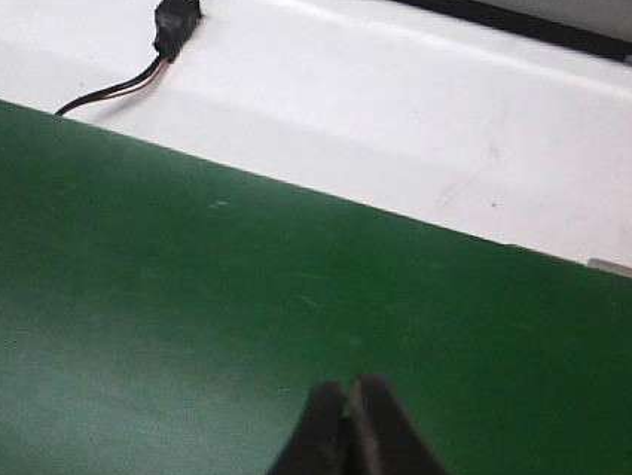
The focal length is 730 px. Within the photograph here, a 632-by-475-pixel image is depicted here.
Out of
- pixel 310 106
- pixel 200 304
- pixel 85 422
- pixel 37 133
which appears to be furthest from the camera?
pixel 310 106

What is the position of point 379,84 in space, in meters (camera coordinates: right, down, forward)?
(0.036, -0.087, 0.412)

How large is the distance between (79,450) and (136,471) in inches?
0.83

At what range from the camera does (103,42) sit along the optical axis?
424 millimetres

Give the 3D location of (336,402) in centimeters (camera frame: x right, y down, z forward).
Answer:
(0.3, 2.3, 10.3)

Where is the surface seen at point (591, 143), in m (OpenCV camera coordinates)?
(0.151, -0.052, 0.394)

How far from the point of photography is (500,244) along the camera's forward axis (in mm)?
291

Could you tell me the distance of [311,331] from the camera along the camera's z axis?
0.911ft

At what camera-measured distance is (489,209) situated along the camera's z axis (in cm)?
37.8

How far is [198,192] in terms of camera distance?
30.3 cm

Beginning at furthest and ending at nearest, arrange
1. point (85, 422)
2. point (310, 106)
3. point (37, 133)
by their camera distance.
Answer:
point (310, 106) → point (37, 133) → point (85, 422)

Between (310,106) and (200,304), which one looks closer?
(200,304)

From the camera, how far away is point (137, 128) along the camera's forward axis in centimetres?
40.0

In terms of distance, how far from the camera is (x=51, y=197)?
30.2cm

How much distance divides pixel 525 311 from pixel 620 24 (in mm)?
213

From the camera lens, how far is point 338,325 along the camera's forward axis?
0.28 metres

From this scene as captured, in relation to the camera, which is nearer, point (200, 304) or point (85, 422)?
point (85, 422)

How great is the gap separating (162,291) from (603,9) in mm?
287

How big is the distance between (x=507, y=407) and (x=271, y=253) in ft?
0.35

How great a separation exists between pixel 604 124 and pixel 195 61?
232 mm

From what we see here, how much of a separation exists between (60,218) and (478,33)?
26.1cm

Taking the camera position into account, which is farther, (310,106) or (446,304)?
(310,106)

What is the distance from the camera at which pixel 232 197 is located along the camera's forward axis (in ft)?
0.99
